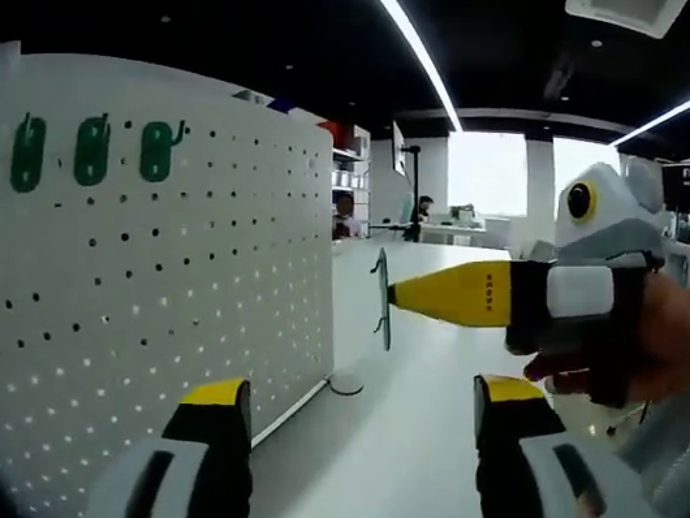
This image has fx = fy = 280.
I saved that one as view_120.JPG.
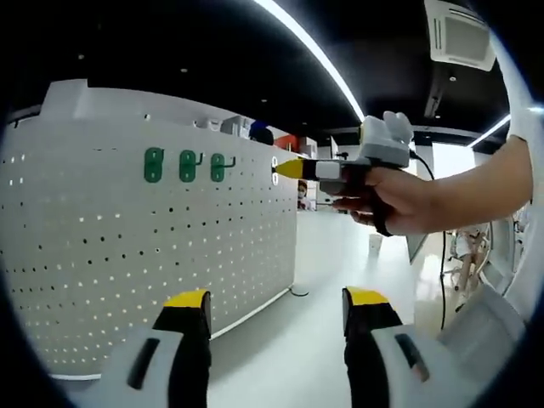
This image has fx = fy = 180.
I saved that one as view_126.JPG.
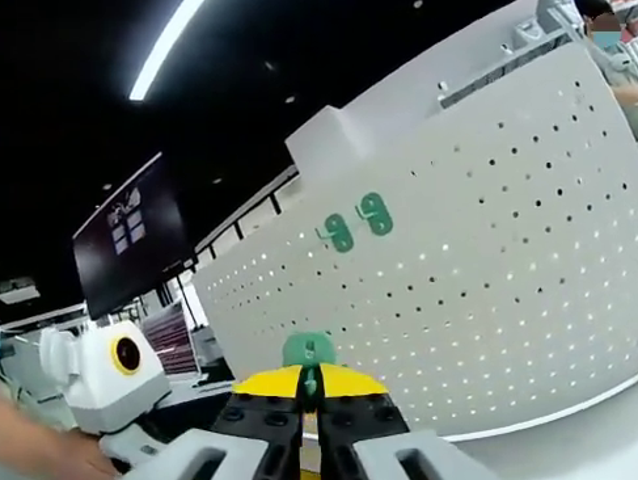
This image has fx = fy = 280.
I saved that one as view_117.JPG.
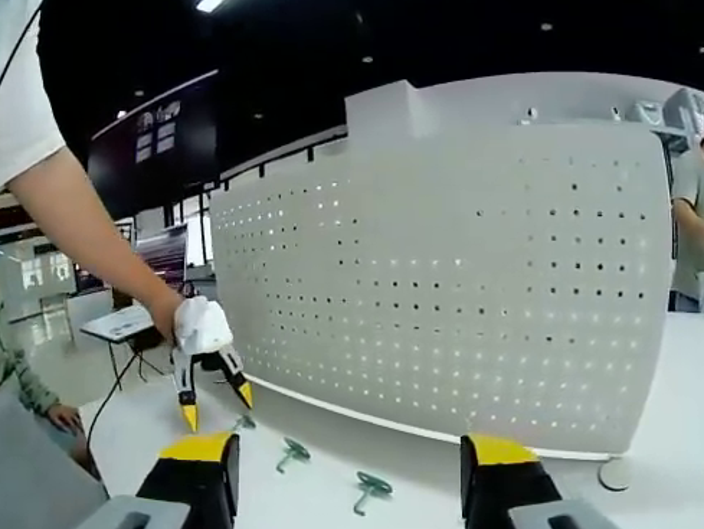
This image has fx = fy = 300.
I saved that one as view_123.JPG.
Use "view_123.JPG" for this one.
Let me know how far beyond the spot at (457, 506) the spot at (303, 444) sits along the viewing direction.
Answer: 13.2 cm.
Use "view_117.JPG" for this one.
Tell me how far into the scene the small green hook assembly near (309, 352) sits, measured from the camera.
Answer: 12.5 cm.
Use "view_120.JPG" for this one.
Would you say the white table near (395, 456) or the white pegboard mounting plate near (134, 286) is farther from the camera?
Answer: The white table.
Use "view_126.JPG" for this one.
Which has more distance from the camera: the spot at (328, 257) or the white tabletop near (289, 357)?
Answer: The spot at (328, 257).
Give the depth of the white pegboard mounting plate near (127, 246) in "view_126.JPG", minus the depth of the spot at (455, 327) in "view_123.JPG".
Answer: -15.9 cm.
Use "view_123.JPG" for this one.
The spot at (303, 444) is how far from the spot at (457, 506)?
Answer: 21.8 cm.
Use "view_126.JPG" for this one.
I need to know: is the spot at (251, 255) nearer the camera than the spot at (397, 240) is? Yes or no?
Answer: Yes.
